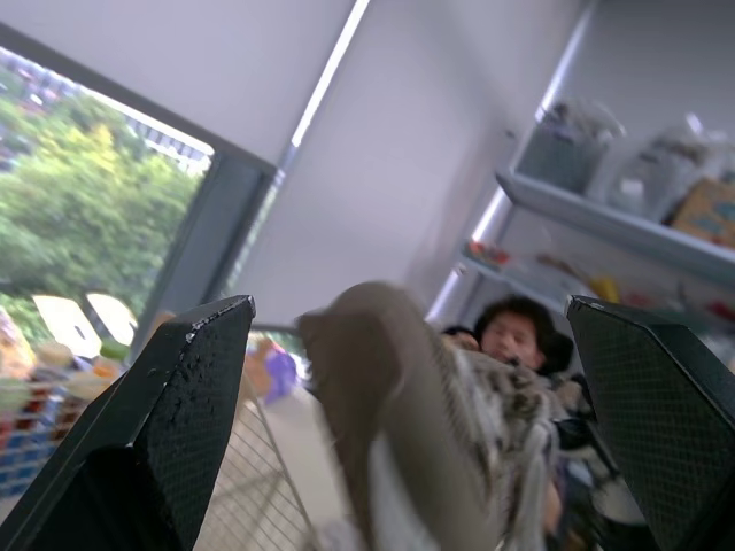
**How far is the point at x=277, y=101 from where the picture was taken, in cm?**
About 104.7 centimeters.

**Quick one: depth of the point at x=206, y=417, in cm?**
About 7.7 centimeters.

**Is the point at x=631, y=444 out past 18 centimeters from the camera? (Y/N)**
N.

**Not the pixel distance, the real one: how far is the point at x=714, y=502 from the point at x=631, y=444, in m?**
About 0.018 meters.

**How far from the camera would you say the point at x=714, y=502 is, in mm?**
About 63 millimeters.

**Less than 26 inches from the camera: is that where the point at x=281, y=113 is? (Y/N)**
N.

